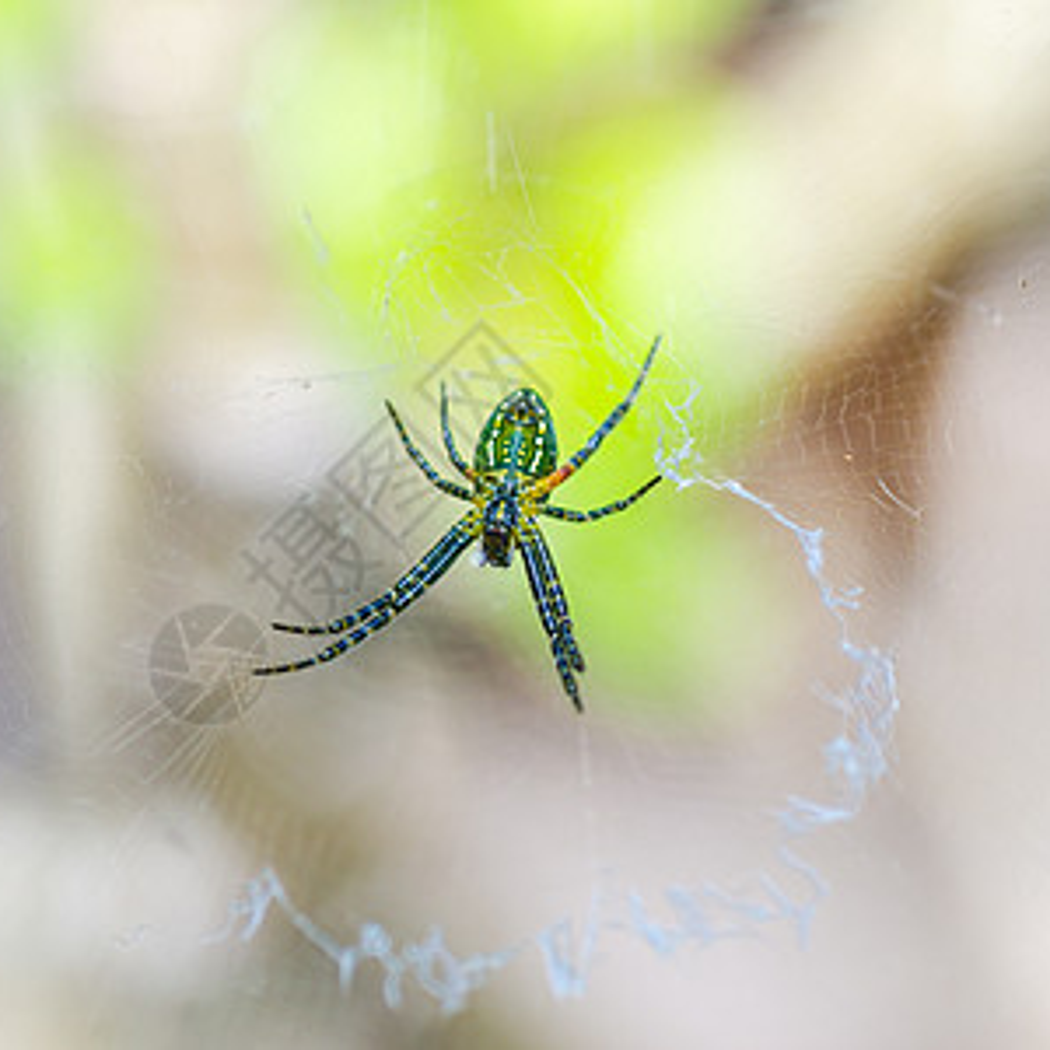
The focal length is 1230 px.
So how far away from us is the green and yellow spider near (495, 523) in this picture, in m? 0.075 m
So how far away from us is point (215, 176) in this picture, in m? 0.077 m
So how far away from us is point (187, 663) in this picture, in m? 0.080 m
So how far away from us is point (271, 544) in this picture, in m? 0.080 m
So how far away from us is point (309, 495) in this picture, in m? 0.080 m
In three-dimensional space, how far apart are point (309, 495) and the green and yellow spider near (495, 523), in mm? 12 mm
